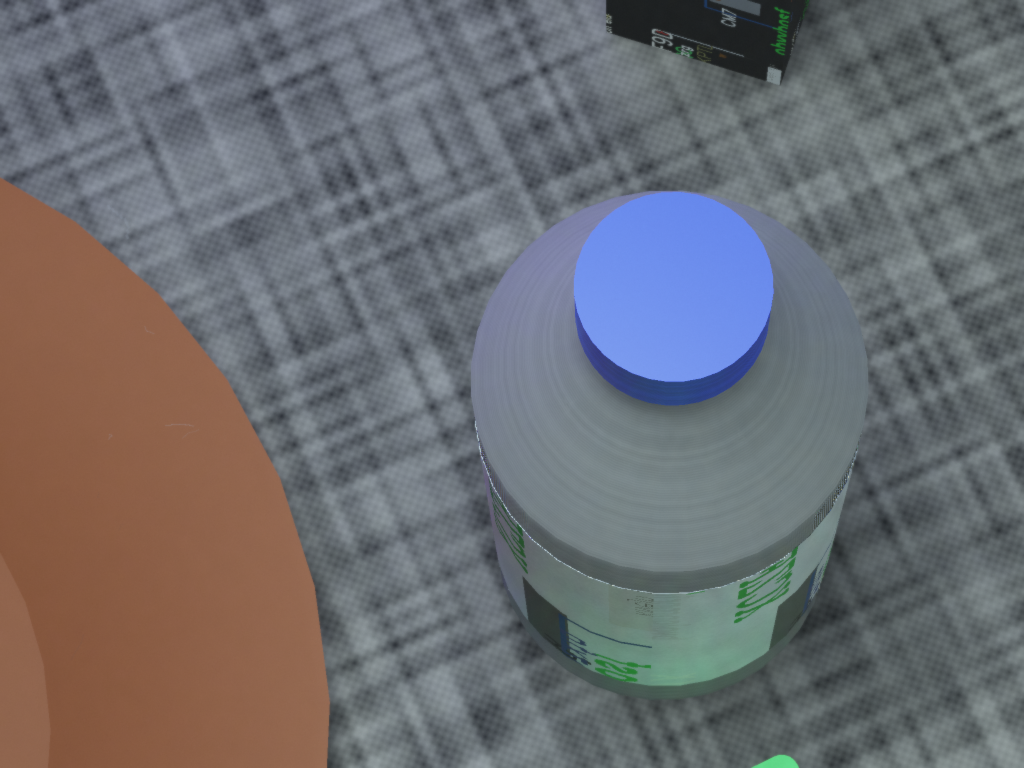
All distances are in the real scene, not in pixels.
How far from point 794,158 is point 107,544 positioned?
160mm

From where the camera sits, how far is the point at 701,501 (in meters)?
0.511

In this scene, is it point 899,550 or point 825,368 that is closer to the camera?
point 825,368

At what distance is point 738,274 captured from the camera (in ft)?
1.586

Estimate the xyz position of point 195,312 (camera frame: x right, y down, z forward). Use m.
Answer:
(-0.064, -0.015, 0.654)

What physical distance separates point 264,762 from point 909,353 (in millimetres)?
153

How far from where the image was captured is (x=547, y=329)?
1.677 feet

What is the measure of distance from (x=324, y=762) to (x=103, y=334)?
9.8 cm

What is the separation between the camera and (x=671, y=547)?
20.38 inches

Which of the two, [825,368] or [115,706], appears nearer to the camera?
[825,368]

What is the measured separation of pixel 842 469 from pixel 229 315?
173 millimetres

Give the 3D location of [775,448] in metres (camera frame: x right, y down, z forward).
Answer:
(0.042, 0.010, 0.510)

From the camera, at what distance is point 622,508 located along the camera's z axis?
0.513 metres

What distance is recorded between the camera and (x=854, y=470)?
0.640 metres

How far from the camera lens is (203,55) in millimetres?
670

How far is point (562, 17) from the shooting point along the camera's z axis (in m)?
0.670

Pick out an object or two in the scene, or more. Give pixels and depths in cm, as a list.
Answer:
- bottle (667, 438): 50.1 cm

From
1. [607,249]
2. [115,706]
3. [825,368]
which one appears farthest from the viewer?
[115,706]
